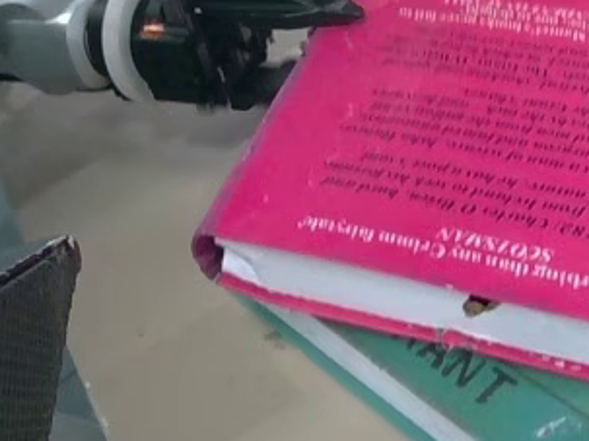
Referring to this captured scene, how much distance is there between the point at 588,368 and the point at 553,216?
0.156ft

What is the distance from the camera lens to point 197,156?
0.377 meters

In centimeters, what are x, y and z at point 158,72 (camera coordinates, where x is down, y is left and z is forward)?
(-6.8, 6.3, 34.8)

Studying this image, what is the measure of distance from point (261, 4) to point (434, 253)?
145mm

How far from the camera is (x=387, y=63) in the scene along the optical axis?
308mm

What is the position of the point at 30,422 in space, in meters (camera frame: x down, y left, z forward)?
(0.022, 0.028, 0.082)

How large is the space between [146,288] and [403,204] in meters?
0.123

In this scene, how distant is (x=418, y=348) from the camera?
0.254 metres

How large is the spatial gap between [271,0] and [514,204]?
5.58 inches

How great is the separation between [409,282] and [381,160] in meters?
0.053

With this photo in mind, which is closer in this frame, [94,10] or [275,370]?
[275,370]

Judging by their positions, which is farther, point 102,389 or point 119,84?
point 119,84

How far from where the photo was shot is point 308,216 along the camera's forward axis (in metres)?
0.261

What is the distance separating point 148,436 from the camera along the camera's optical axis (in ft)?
0.900

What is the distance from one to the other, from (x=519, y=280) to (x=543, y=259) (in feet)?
0.037

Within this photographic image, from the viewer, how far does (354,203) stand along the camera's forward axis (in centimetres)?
26.2

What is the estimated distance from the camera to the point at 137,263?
1.096 feet

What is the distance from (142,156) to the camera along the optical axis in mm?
384

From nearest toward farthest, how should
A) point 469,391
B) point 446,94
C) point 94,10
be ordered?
point 469,391, point 446,94, point 94,10

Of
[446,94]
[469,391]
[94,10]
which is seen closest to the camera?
[469,391]

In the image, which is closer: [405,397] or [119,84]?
[405,397]

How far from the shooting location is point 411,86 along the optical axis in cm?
29.7

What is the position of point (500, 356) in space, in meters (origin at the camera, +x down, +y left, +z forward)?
(0.042, -0.064, 0.244)
